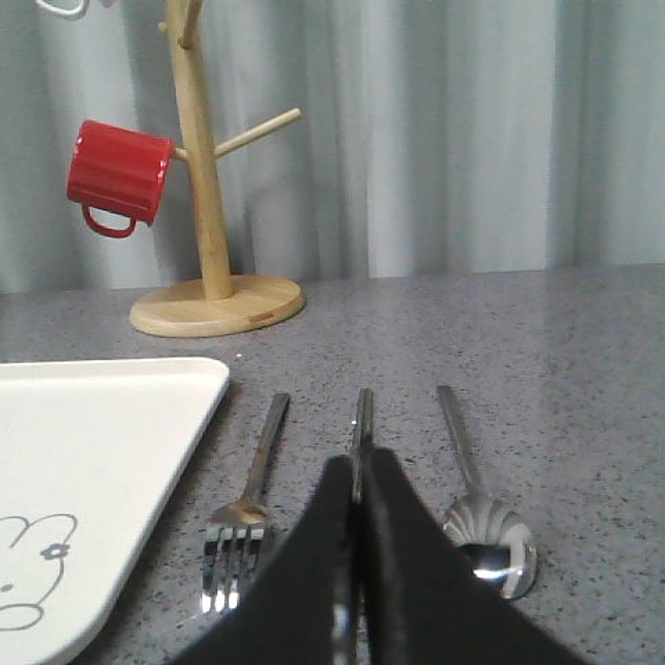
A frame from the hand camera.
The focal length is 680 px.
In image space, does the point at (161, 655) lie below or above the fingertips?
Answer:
Below
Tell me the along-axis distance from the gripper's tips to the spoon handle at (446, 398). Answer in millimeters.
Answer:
266 mm
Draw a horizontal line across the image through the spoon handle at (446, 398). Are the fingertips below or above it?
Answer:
Below
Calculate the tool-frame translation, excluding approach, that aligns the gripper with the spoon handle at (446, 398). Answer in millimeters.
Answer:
Right: 53 mm; down: 117 mm
